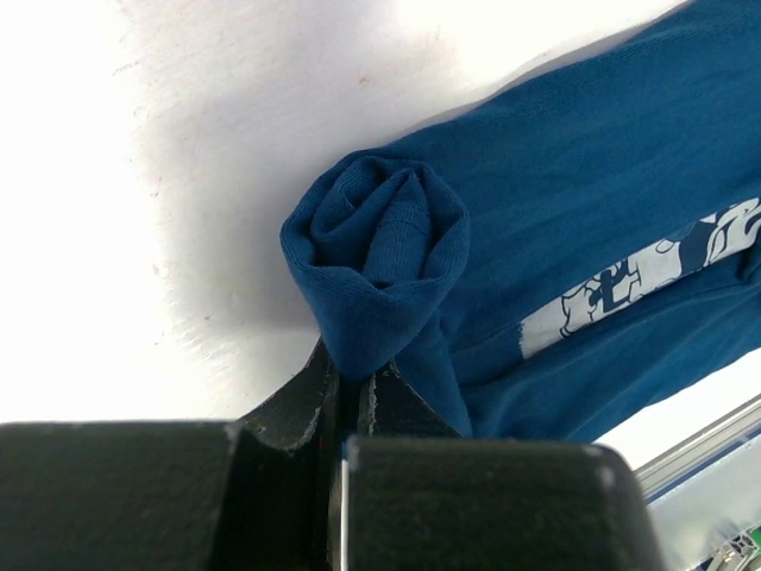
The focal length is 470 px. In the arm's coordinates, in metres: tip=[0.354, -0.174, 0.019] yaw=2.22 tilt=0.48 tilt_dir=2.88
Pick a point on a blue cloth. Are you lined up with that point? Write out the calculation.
Blue cloth: at (436, 237)
Where the gripper would land: (352, 329)
Error right in the image ≈ 0.020 m
Error up in the image ≈ 0.038 m
Image right, in the arm's axes = (cos(yaw), sin(yaw)) = (cos(2.22), sin(2.22)) = (-0.605, 0.797)
Image up, in the arm's axes = (-sin(yaw), cos(yaw)) = (-0.797, -0.605)
Move = error right × image right + error up × image up = 0.020 × (-0.605, 0.797) + 0.038 × (-0.797, -0.605) = (-0.042, -0.007) m
Goal = tip + move = (0.354, -0.174) + (-0.042, -0.007) = (0.312, -0.181) m
Length of the move = √((-0.042)² + (-0.007)²) = 0.043 m
Lined up (within 0.02 m)? 0.043 ≥ 0.02, so no
